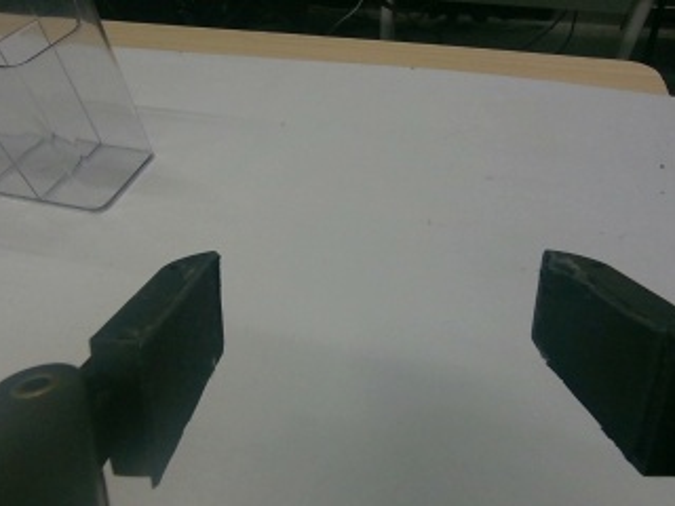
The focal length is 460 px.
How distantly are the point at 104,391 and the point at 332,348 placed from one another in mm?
133

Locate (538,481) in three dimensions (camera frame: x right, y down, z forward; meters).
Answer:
(0.068, 0.078, 0.155)

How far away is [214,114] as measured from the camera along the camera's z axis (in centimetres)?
31.7

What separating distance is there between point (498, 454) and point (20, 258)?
0.243m

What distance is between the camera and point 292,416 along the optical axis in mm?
174

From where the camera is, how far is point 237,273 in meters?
0.222

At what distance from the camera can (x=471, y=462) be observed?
0.526 ft

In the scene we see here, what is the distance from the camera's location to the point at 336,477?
0.159 meters

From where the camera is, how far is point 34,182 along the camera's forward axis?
0.265 metres

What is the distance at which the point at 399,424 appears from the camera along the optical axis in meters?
0.170

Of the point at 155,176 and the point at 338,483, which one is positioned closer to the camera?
the point at 338,483

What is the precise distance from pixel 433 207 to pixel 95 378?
0.205 m

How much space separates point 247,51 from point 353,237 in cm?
28.2

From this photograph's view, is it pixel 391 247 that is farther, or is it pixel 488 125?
pixel 488 125

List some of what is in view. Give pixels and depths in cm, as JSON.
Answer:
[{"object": "box", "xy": [17, 95], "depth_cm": 20.8}]

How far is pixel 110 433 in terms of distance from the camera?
66 mm

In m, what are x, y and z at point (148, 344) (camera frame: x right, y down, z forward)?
(-0.027, 0.013, 0.065)

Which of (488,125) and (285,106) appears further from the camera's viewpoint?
(285,106)
